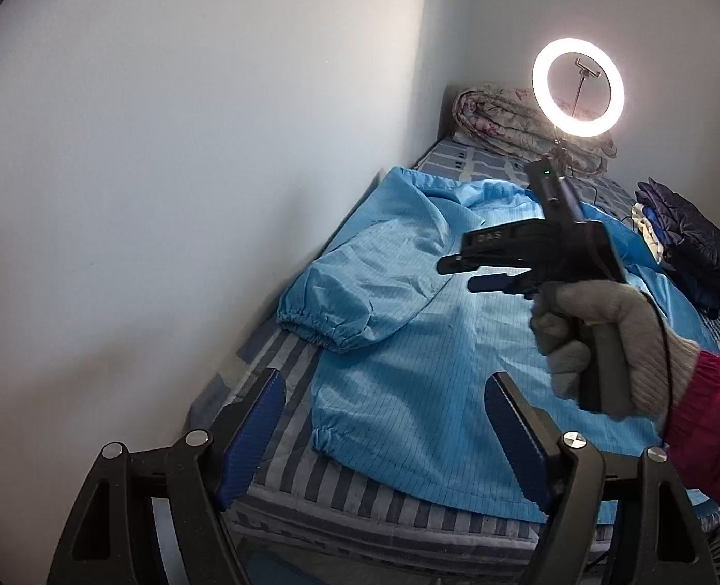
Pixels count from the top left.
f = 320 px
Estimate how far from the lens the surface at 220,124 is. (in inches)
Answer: 8.2 in
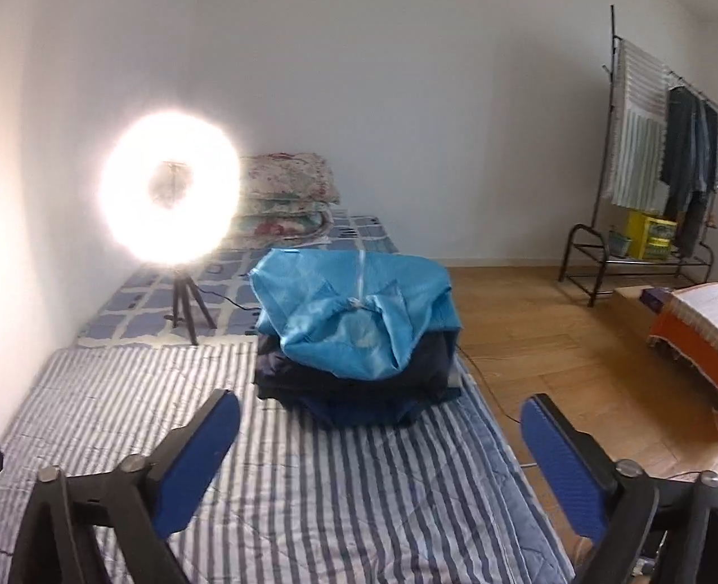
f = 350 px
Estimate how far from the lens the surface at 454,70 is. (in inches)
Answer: 59.3 in
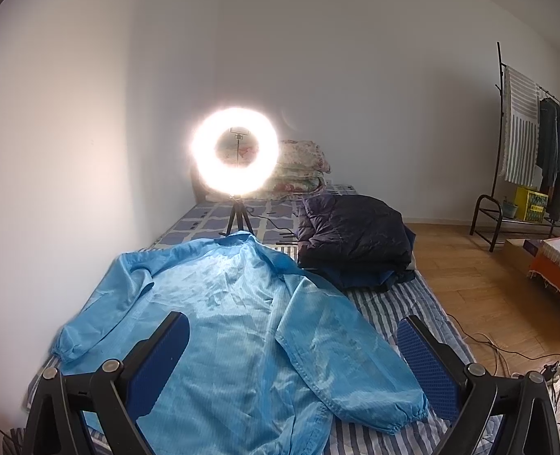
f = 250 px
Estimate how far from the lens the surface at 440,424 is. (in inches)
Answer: 10.0 in
